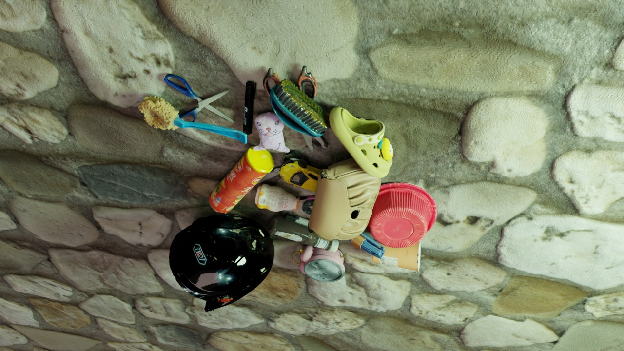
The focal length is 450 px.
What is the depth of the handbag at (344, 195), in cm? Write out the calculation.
Edge pixels: (353, 159), (327, 240)
Actual span parallel to the image plane ~ 19.3 cm
Span in the image = sqrt((353 - 327)**2 + (240 - 159)**2) = 85 px
Depth = focal length * actual span / span in the image = 450 * 19.3 / 85 = 102.2 cm
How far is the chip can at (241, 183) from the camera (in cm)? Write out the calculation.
Edge pixels: (211, 207), (268, 151)
Actual span parallel to the image plane ~ 19.5 cm
Span in the image = sqrt((268 - 211)**2 + (207 - 151)**2) = 80 px
Depth = focal length * actual span / span in the image = 450 * 19.5 / 80 = 109.7 cm
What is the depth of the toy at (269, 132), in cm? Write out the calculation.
Edge pixels: (271, 112), (271, 149)
Actual span parallel to the image plane ~ 8.2 cm
Span in the image = 149 - 112 = 37 px
Depth = focal length * actual span / span in the image = 450 * 8.2 / 37 = 99.7 cm
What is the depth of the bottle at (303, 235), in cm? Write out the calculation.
Edge pixels: (271, 222), (339, 242)
Actual span parallel to the image plane ~ 19.3 cm
Span in the image = sqrt((339 - 271)**2 + (242 - 222)**2) = 71 px
Depth = focal length * actual span / span in the image = 450 * 19.3 / 71 = 122.3 cm
